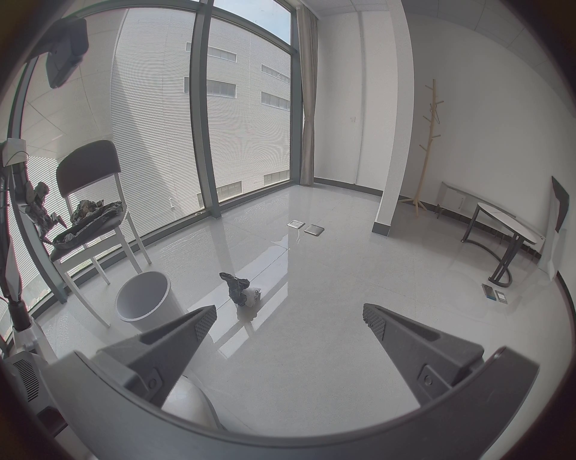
ok so the point at (187, 220) and the point at (307, 156), which one is further away from the camera in this shot
the point at (307, 156)
The point at (343, 120): how much farther than the point at (166, 190)?
about 0.81 meters
Range to the point at (241, 216)?
about 1.39 meters
